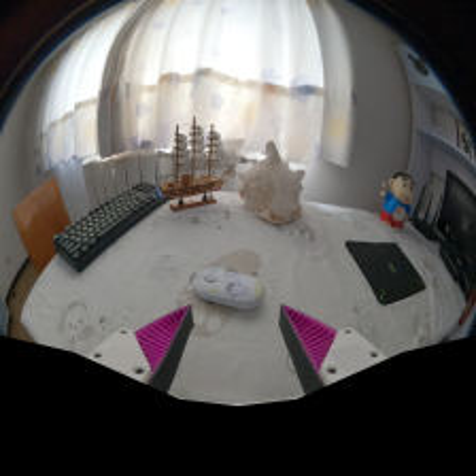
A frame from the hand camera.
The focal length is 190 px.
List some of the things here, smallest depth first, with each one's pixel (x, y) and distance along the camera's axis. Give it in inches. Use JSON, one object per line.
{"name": "black keyboard", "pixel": [94, 232], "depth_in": 11.8}
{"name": "large conch shell", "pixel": [270, 190], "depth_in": 17.5}
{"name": "wooden model ship", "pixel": [200, 166], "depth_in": 17.7}

